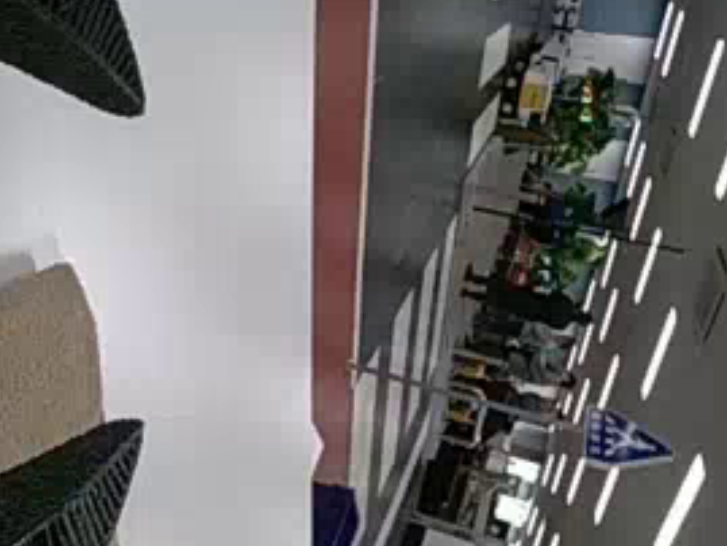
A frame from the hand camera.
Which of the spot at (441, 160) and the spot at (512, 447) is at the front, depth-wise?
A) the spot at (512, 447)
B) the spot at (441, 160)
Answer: B)
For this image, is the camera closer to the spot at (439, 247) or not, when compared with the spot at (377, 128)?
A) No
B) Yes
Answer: A)
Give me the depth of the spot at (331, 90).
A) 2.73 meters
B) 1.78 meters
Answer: A)
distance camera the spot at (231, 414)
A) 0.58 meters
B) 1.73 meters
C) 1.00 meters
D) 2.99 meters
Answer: A)
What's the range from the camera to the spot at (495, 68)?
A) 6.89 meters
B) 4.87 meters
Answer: A)
